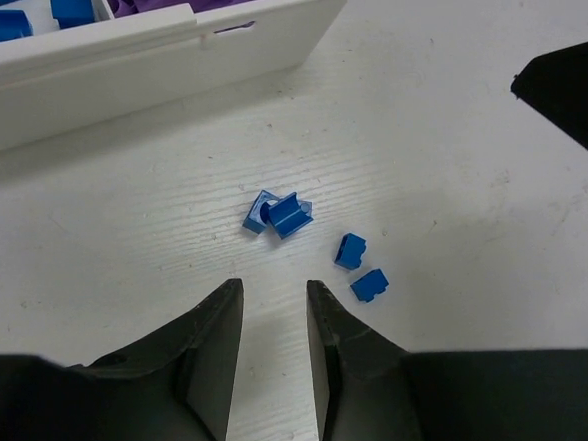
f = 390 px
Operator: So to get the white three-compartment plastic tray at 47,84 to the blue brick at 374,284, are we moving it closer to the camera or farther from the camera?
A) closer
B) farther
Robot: B
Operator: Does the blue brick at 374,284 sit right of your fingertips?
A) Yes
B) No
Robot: A
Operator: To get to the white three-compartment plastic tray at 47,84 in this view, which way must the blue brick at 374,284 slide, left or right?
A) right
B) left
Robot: B
